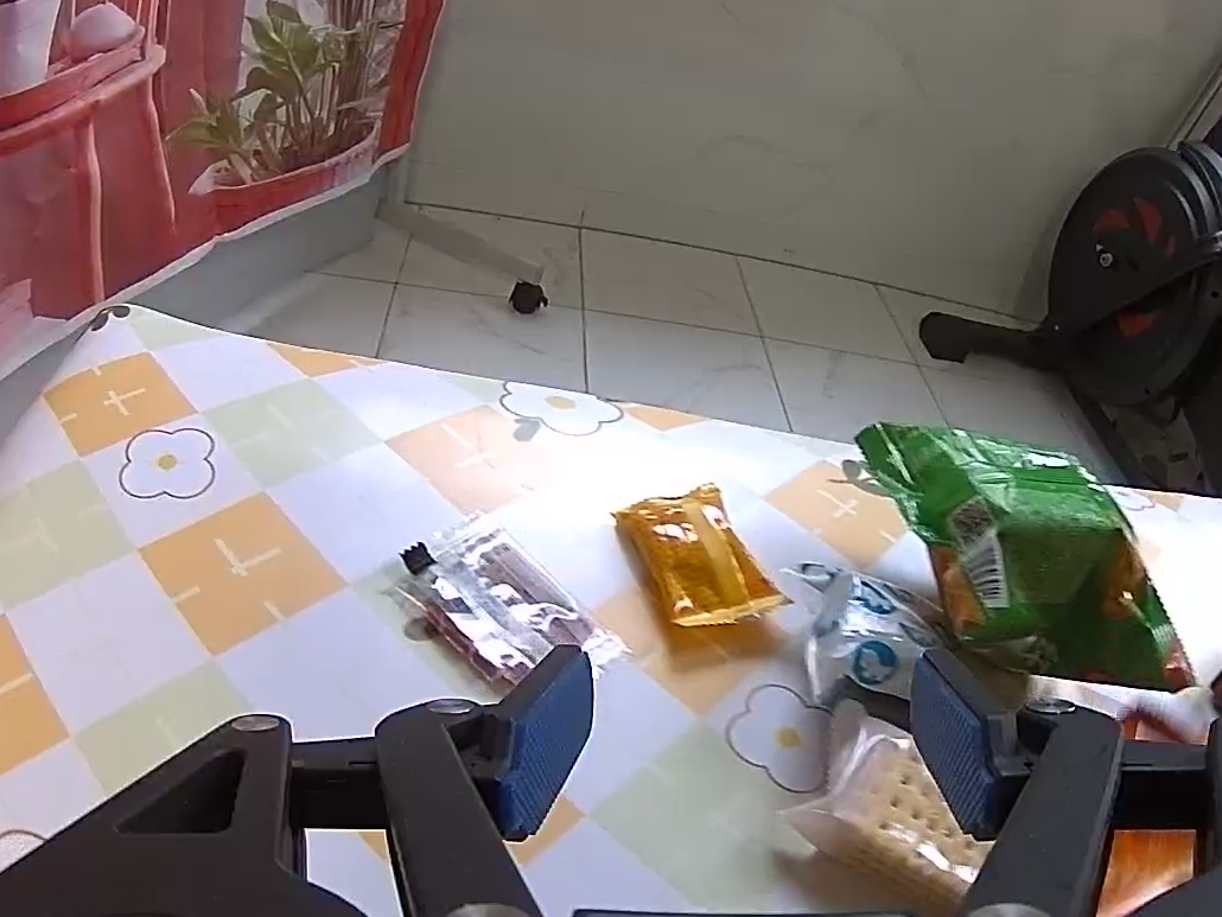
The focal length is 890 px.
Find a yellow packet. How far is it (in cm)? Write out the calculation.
Location: (694, 556)
Edge pixels: (647, 584), (739, 538)
Size in the image = sqrt((739 - 647)**2 + (584 - 538)**2) = 103 px
Physical size ~ 3.8 cm
Distance from the camera = focal length * physical size / size in the image = 890 * 3.8 / 103 = 32.8 cm
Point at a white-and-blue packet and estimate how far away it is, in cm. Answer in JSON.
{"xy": [866, 640], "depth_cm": 27.8}
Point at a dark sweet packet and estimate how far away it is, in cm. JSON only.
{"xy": [498, 604], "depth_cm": 27.7}
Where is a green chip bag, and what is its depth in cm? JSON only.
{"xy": [1026, 568], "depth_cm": 28.5}
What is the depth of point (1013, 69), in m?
1.444
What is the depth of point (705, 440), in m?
0.390
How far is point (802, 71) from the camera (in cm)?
141.3
